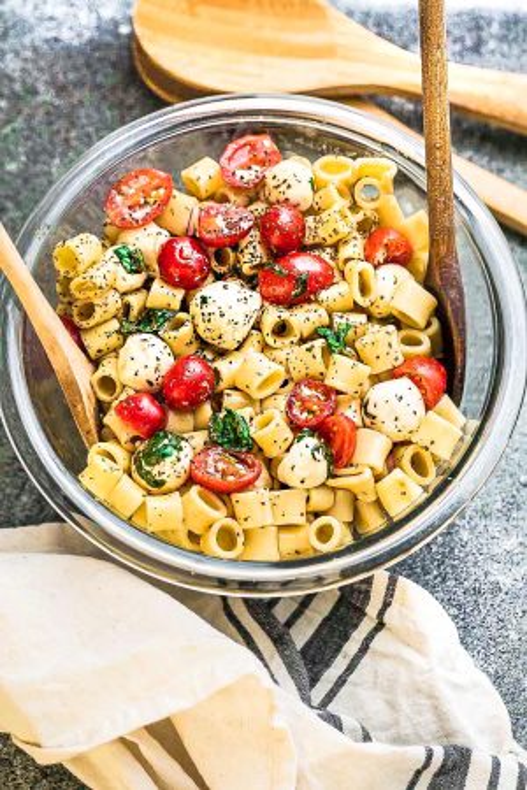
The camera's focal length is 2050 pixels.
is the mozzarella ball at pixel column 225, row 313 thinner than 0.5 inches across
no
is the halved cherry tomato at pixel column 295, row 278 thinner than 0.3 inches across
no
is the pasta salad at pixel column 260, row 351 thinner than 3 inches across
no
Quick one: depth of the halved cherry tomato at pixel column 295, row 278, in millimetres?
846 millimetres
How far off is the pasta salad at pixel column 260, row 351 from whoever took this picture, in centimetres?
85.2 centimetres
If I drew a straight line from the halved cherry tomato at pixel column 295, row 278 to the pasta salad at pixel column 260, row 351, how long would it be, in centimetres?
3.4 centimetres
